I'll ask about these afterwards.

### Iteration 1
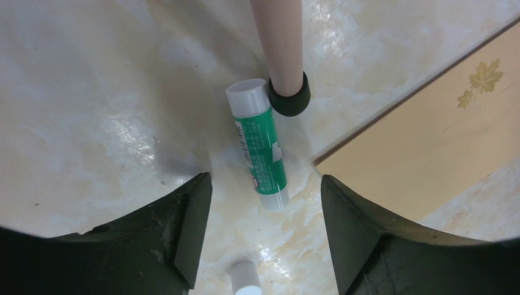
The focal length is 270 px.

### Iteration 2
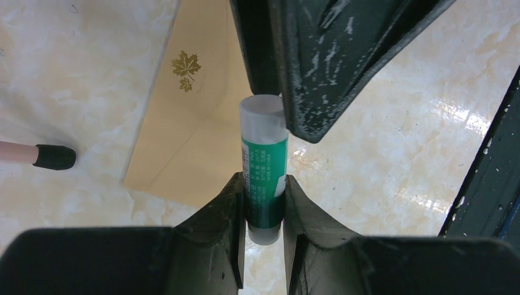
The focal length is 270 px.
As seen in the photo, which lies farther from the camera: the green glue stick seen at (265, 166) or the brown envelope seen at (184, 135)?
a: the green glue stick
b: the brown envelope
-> b
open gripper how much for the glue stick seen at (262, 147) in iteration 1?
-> 1.8 centimetres.
